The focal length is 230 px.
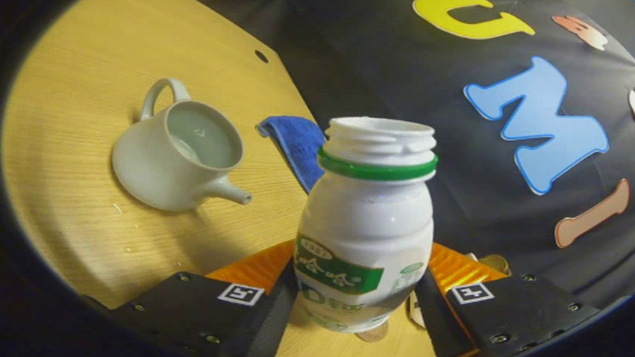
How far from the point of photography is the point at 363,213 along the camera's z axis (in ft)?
0.249

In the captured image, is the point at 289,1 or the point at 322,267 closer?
the point at 322,267

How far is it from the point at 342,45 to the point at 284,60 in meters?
0.167

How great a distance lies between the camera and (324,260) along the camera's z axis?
0.280ft

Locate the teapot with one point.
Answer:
(176, 160)

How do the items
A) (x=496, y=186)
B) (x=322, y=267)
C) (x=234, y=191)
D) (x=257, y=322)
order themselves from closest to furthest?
(x=257, y=322), (x=322, y=267), (x=234, y=191), (x=496, y=186)

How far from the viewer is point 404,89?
0.457 metres

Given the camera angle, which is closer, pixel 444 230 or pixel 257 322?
pixel 257 322

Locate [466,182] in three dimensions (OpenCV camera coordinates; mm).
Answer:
(326, 15, 417)

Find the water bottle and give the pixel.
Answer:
[370,231]

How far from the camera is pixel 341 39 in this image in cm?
48.9

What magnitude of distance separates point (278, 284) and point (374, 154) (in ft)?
0.254

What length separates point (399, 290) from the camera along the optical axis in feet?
0.302

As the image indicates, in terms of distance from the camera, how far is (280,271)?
104 mm

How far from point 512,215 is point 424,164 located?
0.537 m

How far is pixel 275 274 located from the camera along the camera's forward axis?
0.100m

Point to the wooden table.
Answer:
(86, 66)

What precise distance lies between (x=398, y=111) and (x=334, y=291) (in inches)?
18.76

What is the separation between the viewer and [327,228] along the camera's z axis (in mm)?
82

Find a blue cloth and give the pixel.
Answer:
[295,137]

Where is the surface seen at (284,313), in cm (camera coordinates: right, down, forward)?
(-1.9, 7.8, 9.3)
